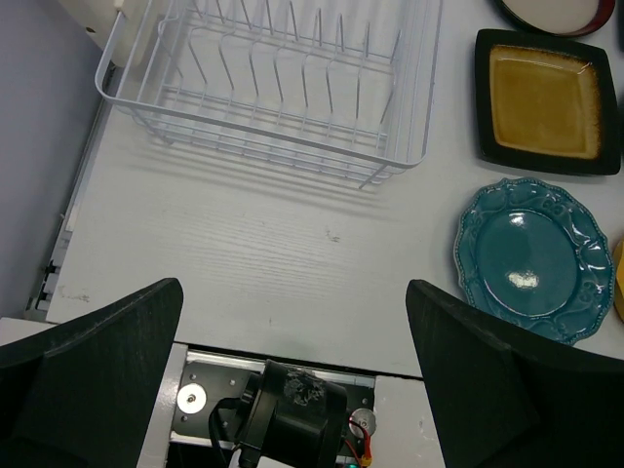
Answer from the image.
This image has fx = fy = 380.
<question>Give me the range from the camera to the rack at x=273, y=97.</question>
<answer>Maybe 0.47 m.</answer>
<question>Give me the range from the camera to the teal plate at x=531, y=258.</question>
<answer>Maybe 0.46 m.</answer>
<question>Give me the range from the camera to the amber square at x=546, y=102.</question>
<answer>Maybe 0.51 m.</answer>
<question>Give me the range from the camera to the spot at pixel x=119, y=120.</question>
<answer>Maybe 0.45 m.</answer>
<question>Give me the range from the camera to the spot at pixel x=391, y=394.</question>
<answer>Maybe 0.41 m.</answer>
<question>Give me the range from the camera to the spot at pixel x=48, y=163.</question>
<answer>Maybe 0.41 m.</answer>
